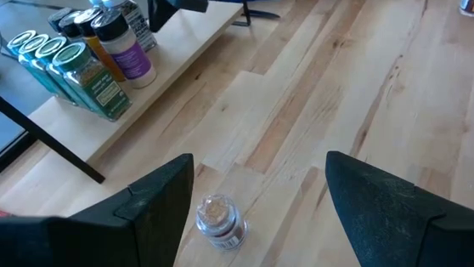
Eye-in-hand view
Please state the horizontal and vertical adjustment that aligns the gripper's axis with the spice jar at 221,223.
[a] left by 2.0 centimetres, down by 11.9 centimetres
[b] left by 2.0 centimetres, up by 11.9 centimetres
a
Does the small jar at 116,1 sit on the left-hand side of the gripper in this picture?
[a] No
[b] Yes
b
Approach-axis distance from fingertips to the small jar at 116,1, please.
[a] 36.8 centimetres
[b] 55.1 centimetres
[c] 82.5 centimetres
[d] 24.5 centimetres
a
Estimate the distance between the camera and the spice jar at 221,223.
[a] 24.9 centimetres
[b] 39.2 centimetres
a
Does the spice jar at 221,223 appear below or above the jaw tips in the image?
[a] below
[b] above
a
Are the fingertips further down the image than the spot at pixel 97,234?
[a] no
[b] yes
a
